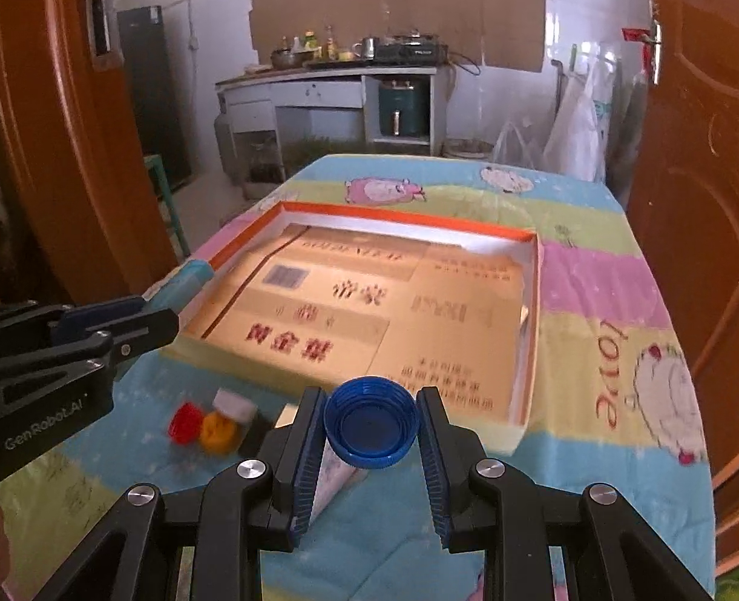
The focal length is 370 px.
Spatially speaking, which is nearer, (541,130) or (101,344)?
(101,344)

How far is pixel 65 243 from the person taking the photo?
268mm

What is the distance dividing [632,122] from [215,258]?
5.441 ft

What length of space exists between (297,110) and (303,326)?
194.2 centimetres

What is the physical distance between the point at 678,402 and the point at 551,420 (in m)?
0.12

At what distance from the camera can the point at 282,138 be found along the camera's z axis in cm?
188.1

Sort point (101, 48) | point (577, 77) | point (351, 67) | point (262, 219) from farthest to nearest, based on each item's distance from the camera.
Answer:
1. point (351, 67)
2. point (577, 77)
3. point (262, 219)
4. point (101, 48)

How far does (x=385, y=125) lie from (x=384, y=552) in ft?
6.09

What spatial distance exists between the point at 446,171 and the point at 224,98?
1.78 meters

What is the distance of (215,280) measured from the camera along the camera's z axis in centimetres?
35.5

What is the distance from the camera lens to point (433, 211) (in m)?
0.46

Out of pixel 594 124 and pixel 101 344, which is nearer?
pixel 101 344

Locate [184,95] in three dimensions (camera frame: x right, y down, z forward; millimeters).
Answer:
(-1455, -1606, 2357)

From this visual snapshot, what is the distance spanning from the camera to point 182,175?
259.9cm

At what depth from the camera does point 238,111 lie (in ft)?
5.94

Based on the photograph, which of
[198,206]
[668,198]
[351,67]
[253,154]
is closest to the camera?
[668,198]

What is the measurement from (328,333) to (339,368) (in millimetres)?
38

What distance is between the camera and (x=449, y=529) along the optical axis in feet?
0.20

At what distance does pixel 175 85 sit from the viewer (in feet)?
7.49

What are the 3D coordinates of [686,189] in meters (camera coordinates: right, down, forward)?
(0.681, -0.239, 0.563)

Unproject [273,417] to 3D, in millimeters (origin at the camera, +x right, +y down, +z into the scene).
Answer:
(-66, 80, 242)

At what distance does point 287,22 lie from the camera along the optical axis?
184.2 cm
